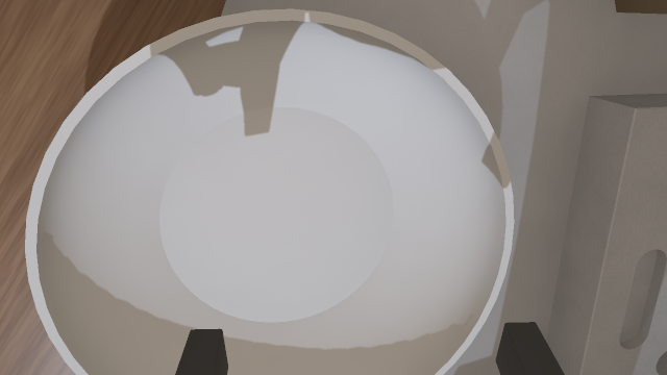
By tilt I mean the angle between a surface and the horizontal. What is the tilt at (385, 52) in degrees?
66
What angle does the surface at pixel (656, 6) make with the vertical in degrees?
0
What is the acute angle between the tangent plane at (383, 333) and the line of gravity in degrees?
51
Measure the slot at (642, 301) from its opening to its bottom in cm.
0.5
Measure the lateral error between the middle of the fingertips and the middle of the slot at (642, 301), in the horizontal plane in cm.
13.3
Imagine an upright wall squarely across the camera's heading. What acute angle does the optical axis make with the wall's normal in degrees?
67
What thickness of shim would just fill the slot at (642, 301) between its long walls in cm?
1.4
